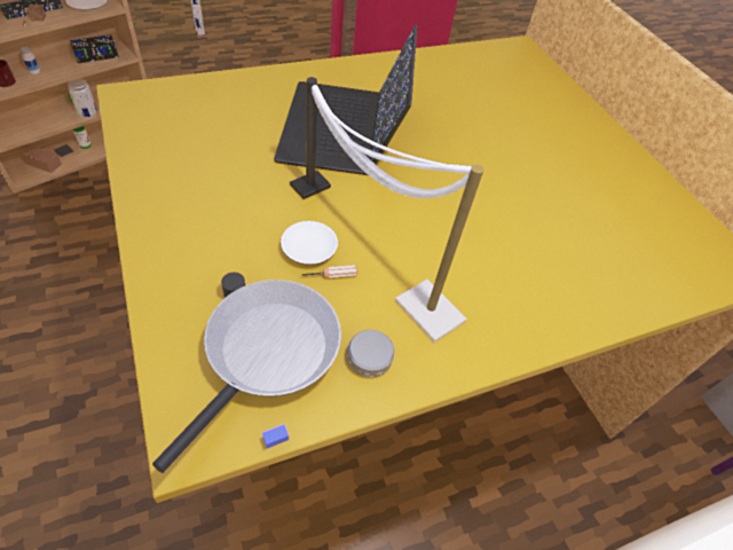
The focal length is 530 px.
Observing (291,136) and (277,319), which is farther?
(291,136)

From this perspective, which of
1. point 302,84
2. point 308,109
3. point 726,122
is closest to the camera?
point 308,109

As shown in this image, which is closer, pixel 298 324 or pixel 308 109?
pixel 298 324

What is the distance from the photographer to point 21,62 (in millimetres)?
2209

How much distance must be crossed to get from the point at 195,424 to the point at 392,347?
0.36 m

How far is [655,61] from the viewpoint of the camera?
1383 mm

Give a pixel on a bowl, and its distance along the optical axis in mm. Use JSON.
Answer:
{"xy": [309, 242], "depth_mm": 1143}

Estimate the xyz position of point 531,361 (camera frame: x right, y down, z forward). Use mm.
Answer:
(317, 165, 1016)

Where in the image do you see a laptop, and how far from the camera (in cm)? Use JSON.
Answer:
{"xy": [354, 112], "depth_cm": 143.2}

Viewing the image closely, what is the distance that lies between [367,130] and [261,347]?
0.69 meters

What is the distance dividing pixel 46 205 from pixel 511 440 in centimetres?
215.7

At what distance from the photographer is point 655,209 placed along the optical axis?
1.32 m

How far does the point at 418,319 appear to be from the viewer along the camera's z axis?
1033 mm

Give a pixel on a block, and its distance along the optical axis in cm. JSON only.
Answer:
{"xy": [275, 435], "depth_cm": 85.9}

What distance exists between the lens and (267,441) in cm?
85.2

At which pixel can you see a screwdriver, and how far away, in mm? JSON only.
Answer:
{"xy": [337, 272], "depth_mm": 1079}

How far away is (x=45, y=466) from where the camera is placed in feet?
5.46

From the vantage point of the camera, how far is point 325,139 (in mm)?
1350

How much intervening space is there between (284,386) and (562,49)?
1405mm

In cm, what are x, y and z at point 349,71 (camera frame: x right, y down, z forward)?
(-4.9, -60.4, 157.6)

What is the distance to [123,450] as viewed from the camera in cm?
171.6
